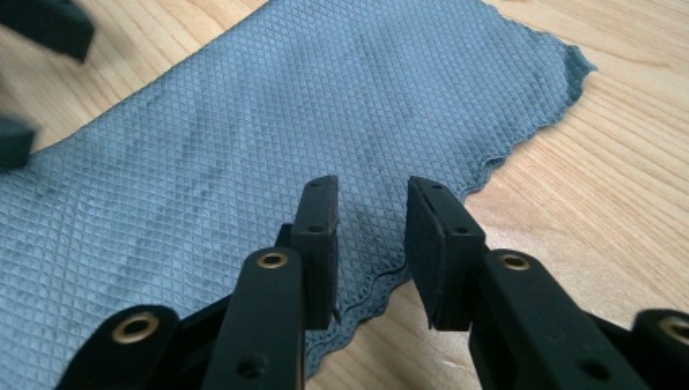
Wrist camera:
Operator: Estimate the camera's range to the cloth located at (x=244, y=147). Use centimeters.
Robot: 13.0 centimeters.
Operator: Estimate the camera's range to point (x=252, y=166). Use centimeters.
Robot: 12.6 centimeters.
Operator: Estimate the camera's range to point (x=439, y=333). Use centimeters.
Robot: 10.1 centimeters.
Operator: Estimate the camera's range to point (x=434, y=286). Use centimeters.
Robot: 7.6 centimeters.
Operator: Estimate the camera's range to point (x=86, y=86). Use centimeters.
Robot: 14.6 centimeters.
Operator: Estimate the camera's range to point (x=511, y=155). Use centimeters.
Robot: 12.7 centimeters.
